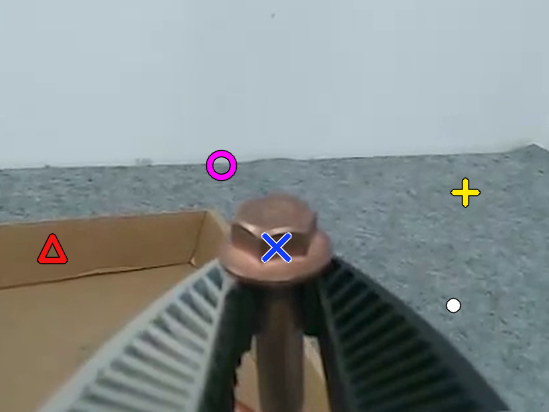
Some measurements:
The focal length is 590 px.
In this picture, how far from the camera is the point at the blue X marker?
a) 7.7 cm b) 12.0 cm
b
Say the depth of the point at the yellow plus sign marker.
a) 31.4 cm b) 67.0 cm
b
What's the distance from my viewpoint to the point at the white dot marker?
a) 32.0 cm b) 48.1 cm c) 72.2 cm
b
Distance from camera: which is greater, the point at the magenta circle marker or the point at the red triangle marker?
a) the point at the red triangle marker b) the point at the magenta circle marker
b
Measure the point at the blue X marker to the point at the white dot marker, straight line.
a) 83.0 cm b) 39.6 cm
b
